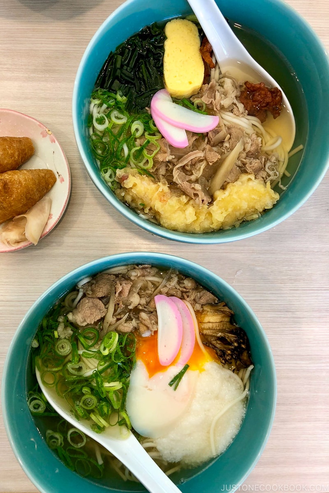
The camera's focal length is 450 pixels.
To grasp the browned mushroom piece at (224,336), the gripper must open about 2.8 centimetres.
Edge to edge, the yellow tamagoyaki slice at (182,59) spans 3.0 centimetres.
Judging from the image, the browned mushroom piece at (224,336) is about 5.7 centimetres long.
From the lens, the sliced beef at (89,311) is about 33.9 centimetres away.
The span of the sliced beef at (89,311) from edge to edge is 2.5 centimetres.
